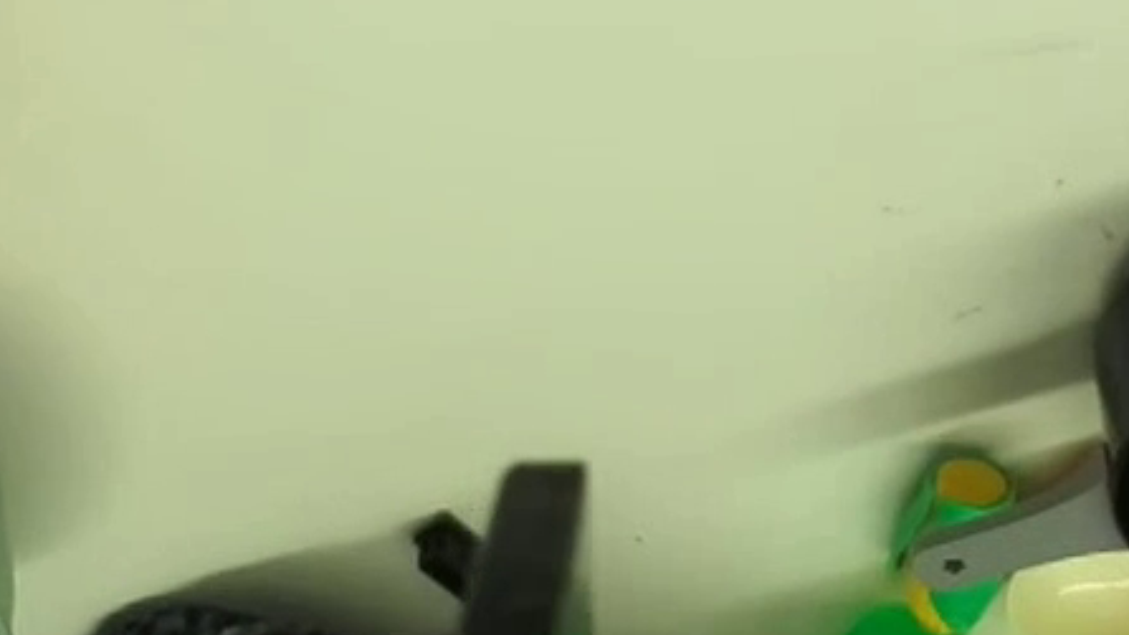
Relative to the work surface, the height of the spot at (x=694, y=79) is 0 millimeters.
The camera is 526 millimeters above the work surface.
